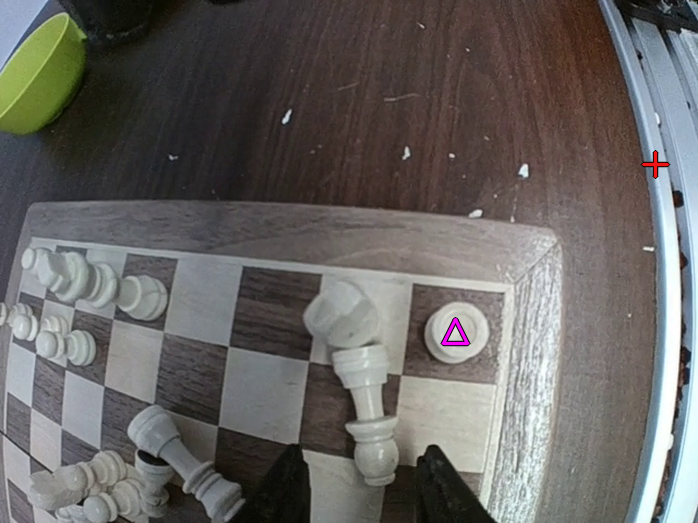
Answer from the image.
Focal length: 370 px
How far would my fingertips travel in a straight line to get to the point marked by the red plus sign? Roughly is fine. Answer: Approximately 19 centimeters.
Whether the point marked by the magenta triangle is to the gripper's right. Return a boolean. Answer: true
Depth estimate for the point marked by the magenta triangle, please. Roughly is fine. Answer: Approximately 8 centimeters.
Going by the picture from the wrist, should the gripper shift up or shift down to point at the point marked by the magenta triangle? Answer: Move the hand up.
